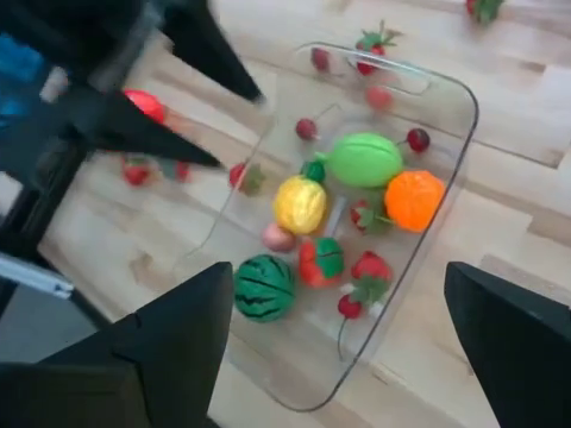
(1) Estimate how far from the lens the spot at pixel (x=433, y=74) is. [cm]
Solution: 37.1 centimetres.
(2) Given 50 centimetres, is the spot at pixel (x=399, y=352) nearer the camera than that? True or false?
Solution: True.
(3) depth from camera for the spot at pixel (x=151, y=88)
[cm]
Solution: 56.3 centimetres.
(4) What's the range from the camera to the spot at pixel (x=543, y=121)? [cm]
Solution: 31.6 centimetres.
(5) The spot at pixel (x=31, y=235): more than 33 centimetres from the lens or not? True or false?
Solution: True.
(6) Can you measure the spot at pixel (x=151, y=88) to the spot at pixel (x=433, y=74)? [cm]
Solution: 39.1 centimetres.
